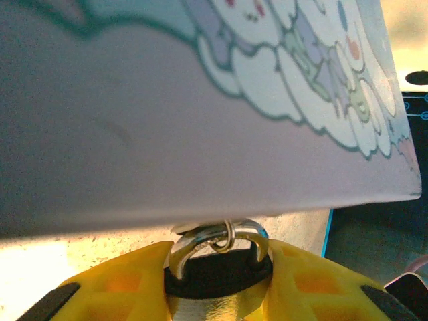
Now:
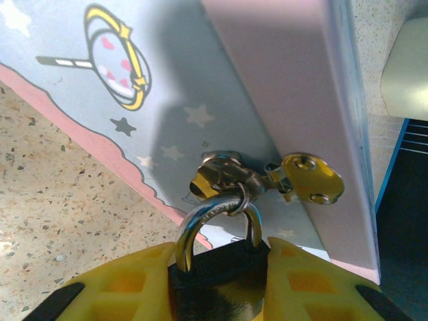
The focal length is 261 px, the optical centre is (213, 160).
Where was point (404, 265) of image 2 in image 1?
[368, 228]
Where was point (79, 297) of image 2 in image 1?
on the gripper
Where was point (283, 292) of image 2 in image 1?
on the gripper
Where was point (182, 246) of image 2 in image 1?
moved
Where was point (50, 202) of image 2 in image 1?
out of view
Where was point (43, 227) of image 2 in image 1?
out of view
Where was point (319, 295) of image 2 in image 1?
on the gripper
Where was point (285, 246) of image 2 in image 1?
on the gripper
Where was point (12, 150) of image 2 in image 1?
out of view
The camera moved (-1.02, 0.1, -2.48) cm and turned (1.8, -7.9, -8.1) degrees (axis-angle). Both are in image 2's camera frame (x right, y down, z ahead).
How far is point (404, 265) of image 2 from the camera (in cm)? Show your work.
Same point in image 1: (368, 228)
Lens distortion: small
Without the rotation = (368, 228) rotated by (-1.8, 7.9, 8.1) degrees = (410, 270)
Shift in x = 410 - 404 = 6 px, too small to triangulate
Depth ~ 52.9 cm
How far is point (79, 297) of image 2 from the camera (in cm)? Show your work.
Same point in image 1: it moves with the camera, so can't triangulate
Depth ~ 5.8 cm
